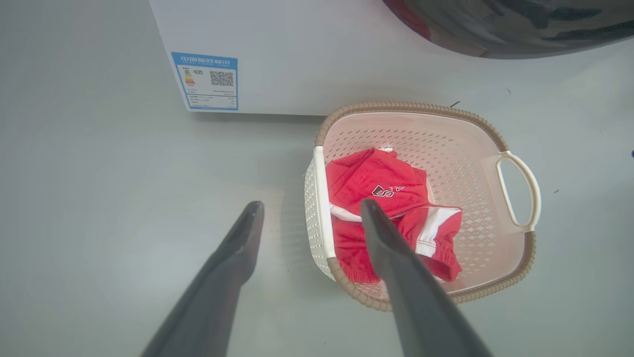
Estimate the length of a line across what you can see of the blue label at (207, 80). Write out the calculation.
Actual span ~ 7.1 cm
Edges: (180, 80), (237, 82)
Span in the image = sqrt((237 - 180)**2 + (82 - 80)**2) = 57 px
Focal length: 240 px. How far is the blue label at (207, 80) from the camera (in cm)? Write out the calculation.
Distance from the camera = focal length * actual span / span in the image = 240 * 7.1 / 57 = 29.9 cm
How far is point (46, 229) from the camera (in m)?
0.295
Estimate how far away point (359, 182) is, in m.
0.360
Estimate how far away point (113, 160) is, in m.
0.342
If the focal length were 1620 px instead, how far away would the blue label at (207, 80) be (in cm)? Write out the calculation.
Distance from the camera = focal length * actual span / span in the image = 1620 * 7.1 / 57 = 201.8 cm
